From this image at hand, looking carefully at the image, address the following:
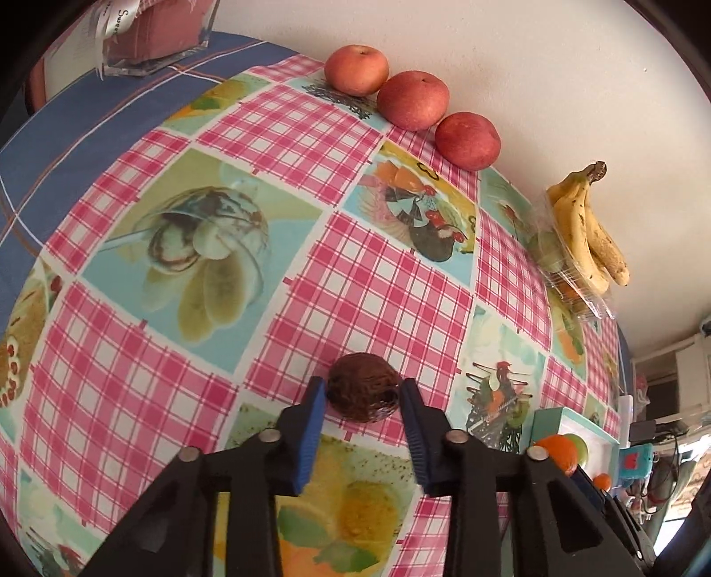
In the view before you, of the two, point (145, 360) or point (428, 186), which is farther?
point (428, 186)

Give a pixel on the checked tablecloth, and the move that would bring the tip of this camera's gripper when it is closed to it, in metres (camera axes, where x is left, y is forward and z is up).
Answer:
(285, 133), offset (0.059, 0.044, 0.175)

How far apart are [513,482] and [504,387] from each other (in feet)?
0.505

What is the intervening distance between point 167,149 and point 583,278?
407 millimetres

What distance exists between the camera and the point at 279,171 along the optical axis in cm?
16.4

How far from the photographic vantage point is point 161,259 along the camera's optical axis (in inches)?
4.68

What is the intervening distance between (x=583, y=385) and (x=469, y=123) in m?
0.348

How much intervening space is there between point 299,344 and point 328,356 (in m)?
0.017

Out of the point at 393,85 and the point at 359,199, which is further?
the point at 393,85

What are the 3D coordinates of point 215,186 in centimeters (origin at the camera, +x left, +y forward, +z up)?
(9.2, 14.3, 8.1)

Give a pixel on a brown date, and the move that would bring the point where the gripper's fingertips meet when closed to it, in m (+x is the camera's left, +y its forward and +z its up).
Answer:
[363, 393], offset (-0.002, -0.011, -0.002)

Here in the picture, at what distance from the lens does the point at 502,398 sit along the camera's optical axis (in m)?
0.192

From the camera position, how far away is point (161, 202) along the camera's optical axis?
12.5cm

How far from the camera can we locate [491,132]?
23.0 centimetres

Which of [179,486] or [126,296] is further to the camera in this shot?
[126,296]

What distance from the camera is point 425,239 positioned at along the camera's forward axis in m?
0.198

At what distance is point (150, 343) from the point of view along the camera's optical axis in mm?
106

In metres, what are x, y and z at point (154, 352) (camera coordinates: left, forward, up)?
(0.101, 0.106, -0.020)

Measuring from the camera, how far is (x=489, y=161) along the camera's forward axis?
250mm
